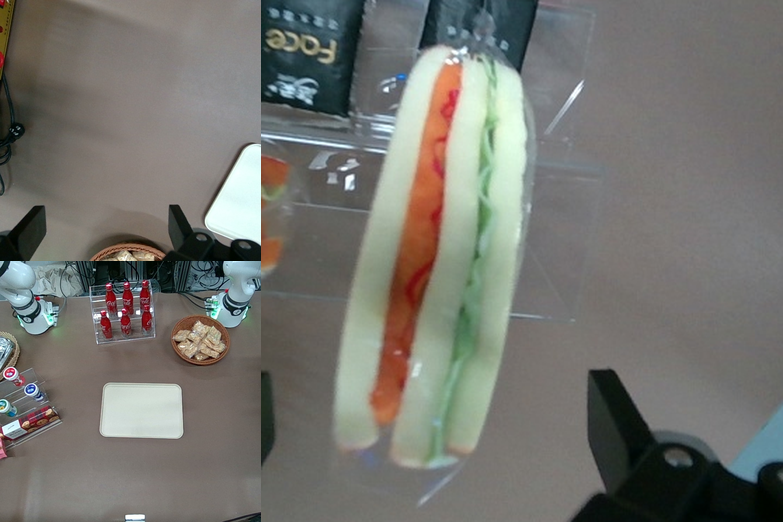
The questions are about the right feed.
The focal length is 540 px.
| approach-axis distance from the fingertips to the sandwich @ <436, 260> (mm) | 27 |
